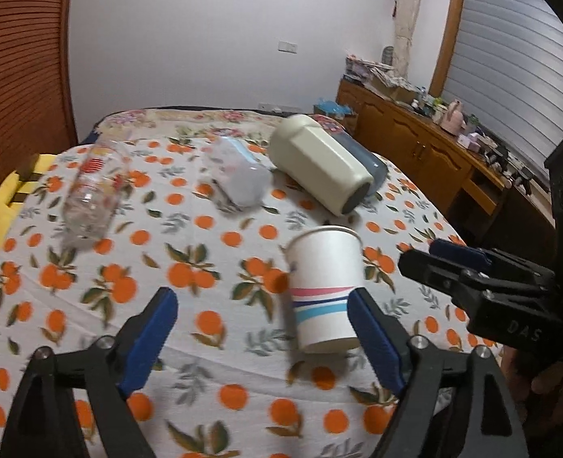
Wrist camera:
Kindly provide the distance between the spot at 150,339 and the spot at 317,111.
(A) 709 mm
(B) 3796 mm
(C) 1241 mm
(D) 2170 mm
D
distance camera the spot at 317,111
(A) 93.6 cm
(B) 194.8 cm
B
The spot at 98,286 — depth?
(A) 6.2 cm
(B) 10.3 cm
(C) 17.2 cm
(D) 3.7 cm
C
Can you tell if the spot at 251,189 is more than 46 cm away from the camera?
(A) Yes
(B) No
B
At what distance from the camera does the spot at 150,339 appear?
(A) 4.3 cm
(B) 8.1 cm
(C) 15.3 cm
B
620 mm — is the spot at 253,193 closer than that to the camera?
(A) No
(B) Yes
B
